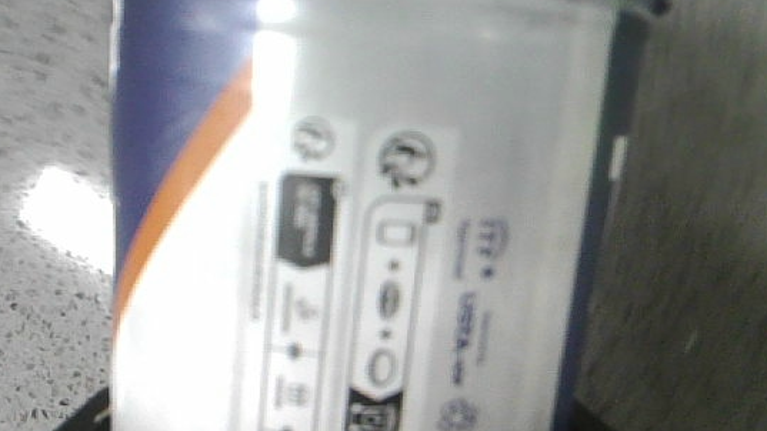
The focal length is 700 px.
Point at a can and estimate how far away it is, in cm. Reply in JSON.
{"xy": [369, 122], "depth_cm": 6.5}
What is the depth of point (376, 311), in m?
0.07
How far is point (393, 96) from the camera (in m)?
0.07
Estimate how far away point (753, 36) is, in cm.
18.8
